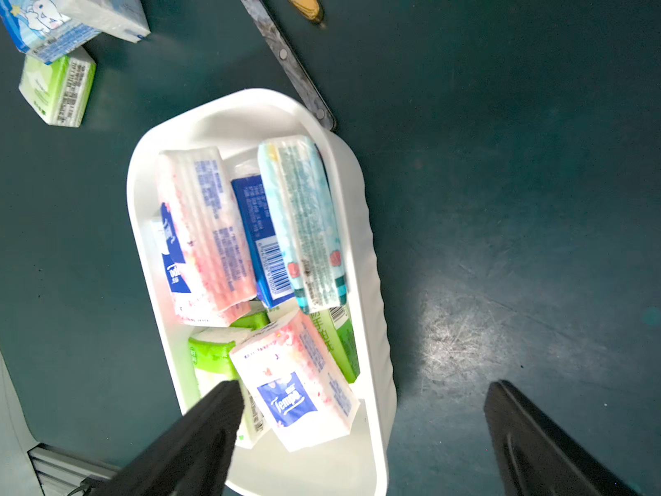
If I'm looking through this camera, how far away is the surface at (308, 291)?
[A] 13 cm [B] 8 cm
A
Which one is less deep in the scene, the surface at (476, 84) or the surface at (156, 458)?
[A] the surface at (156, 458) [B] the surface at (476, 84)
A
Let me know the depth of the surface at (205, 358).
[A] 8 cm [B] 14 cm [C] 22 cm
C
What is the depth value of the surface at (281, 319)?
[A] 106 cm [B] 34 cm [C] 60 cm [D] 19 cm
D
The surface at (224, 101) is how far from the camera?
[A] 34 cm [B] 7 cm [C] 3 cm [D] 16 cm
D
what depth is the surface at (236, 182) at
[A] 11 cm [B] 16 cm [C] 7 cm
B
